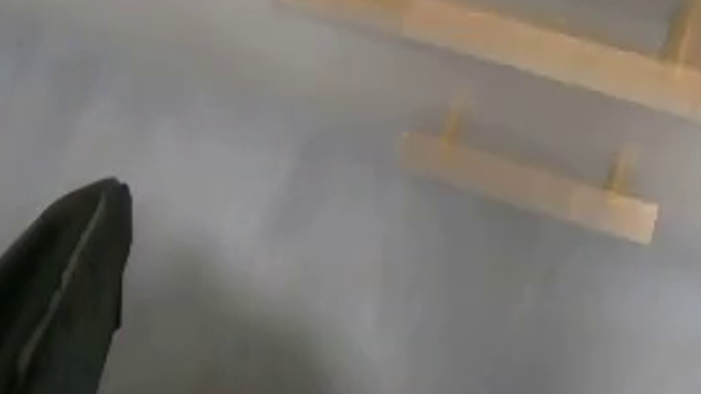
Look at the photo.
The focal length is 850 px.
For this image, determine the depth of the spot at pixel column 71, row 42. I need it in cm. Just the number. 76.7
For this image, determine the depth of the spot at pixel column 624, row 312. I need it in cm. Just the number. 63.0
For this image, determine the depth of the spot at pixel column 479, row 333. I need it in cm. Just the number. 65.6
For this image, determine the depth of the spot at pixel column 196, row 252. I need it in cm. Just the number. 71.9
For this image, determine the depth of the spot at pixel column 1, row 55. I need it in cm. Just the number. 78.2
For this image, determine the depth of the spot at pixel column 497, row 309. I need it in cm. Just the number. 65.4
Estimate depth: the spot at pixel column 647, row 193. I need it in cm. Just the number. 50.6
